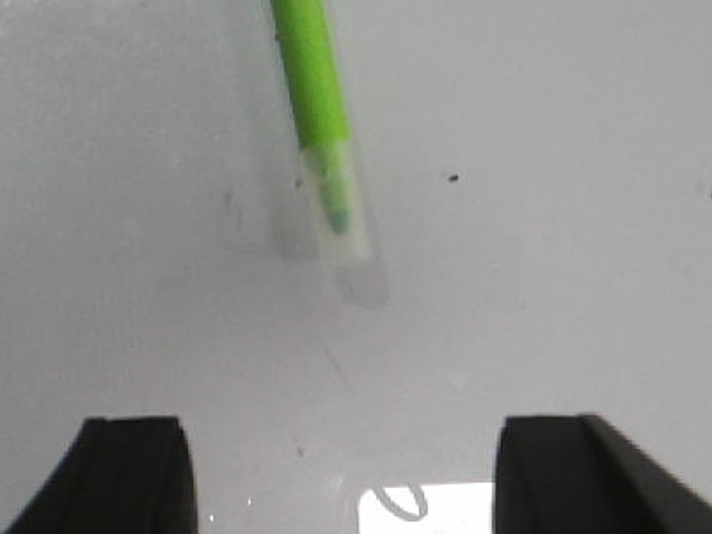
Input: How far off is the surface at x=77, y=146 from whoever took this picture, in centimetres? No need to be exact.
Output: About 26 centimetres.
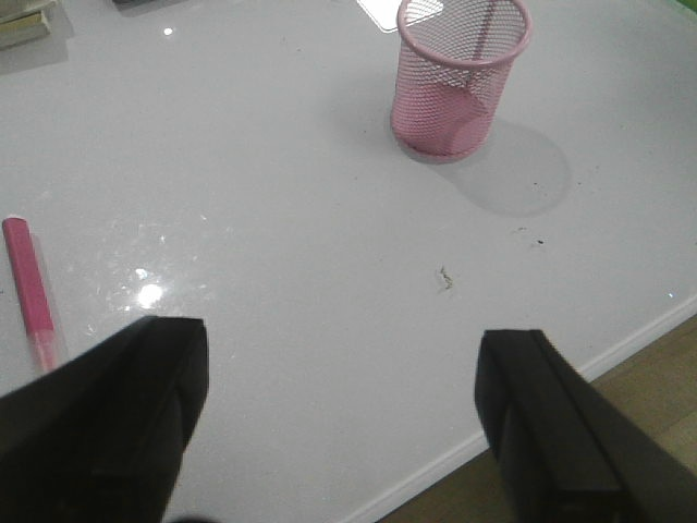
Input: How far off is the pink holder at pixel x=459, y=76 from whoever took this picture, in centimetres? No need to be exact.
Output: About 35 centimetres.
